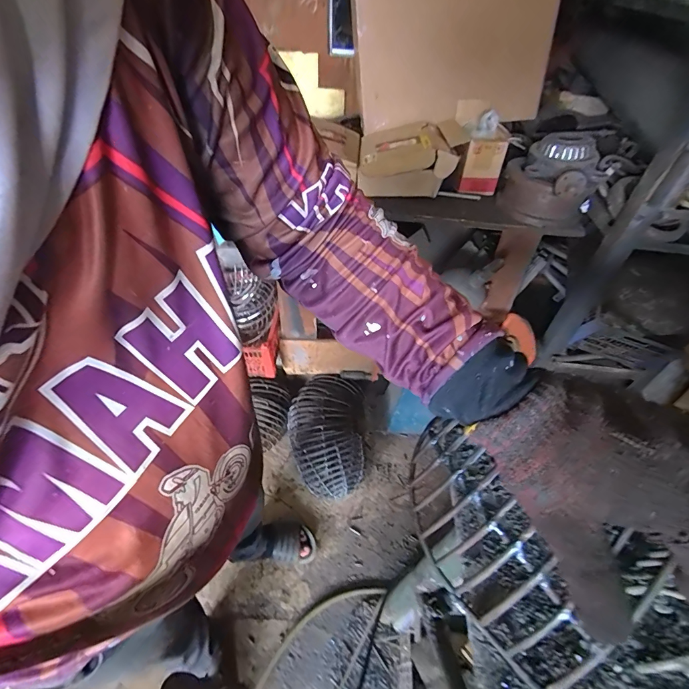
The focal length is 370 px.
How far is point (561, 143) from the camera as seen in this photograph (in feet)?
2.943

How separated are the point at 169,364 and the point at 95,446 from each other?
0.059 m

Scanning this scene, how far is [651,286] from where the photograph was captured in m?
1.094

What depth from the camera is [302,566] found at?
1.083 m

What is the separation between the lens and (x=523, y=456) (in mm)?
230

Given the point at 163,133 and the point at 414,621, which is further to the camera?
the point at 414,621

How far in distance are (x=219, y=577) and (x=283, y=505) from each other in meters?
0.253

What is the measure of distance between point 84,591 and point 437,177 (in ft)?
3.356

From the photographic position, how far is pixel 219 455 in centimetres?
26.8

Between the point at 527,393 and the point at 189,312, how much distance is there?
0.707 ft

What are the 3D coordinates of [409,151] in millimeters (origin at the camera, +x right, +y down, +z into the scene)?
(174, -516, 1002)

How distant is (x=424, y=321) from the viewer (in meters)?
0.262

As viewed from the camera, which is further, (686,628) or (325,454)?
(325,454)

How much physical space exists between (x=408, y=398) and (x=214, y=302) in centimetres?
119.2

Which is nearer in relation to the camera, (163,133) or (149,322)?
(163,133)

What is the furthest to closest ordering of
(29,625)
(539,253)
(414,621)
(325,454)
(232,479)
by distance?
(539,253) → (325,454) → (414,621) → (232,479) → (29,625)

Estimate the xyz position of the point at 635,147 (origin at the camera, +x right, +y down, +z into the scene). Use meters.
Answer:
(0.839, -0.567, 1.081)

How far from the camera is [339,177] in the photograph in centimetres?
27.4

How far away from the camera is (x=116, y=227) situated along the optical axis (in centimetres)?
16.8

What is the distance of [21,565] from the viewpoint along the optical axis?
0.649ft

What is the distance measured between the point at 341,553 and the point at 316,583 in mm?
103

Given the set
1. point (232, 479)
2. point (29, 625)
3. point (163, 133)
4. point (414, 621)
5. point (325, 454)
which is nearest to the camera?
point (163, 133)

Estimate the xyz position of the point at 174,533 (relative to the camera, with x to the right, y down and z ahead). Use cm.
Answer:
(-11.0, 12.2, 24.2)
